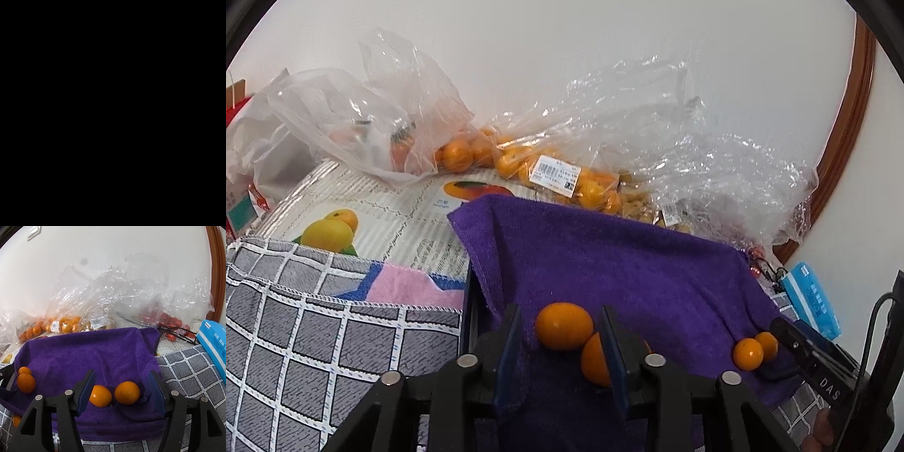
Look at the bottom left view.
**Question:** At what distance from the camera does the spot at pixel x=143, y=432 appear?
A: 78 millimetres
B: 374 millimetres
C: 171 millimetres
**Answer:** A

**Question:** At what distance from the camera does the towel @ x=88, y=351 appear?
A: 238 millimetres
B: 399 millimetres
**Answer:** A

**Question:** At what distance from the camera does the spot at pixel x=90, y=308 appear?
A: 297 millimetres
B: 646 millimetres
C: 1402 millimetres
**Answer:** A

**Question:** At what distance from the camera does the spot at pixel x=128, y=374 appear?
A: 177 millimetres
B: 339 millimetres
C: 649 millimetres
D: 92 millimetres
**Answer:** A

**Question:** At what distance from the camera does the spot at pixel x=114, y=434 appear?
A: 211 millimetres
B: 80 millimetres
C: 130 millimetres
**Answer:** B

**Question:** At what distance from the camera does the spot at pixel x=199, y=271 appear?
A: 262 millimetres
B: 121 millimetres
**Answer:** A

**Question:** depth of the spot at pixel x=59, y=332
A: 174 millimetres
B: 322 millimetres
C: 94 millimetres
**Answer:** B

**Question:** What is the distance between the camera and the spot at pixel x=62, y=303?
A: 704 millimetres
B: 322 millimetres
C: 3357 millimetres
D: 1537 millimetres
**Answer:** B

